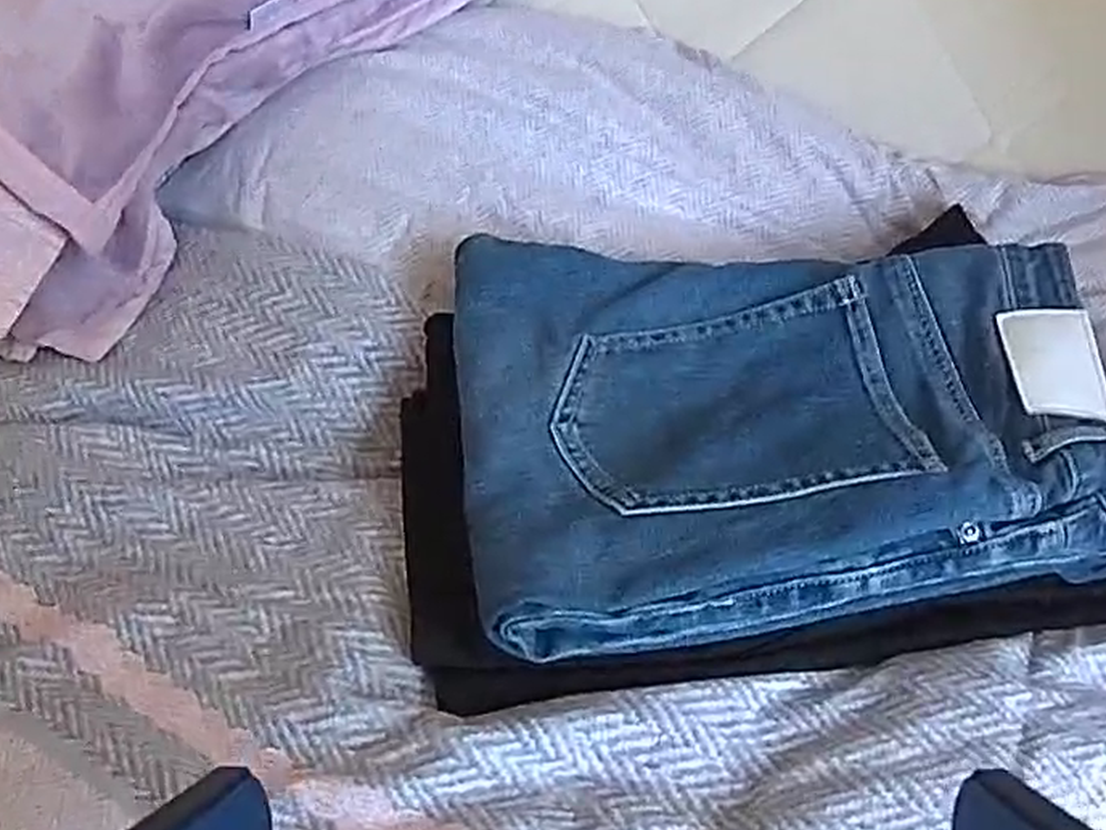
Find the true width of the jeans at (695,451).
A) 264mm
B) 181mm
-> A
How far is the black garment from where the picture was taken?
A) 840mm
B) 318mm
C) 517mm
-> C
